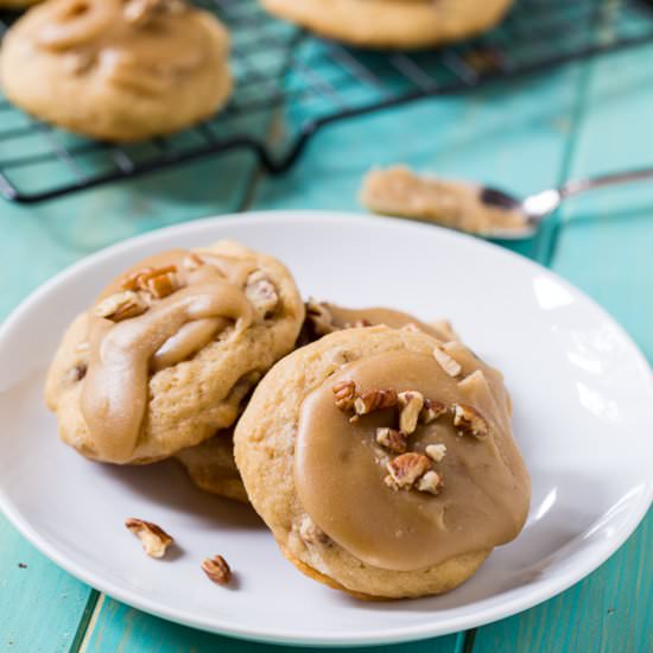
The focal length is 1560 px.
What's the actual width across the caramel glazed cookie seen at [382, 462] (cm)? Round it. Tell me briefly.
Close to 7 centimeters.
Planning a pinch grasp: is the caramel glaze topping seen at [413, 512] narrower than the 8.2 centimeters finger gap?
Yes.
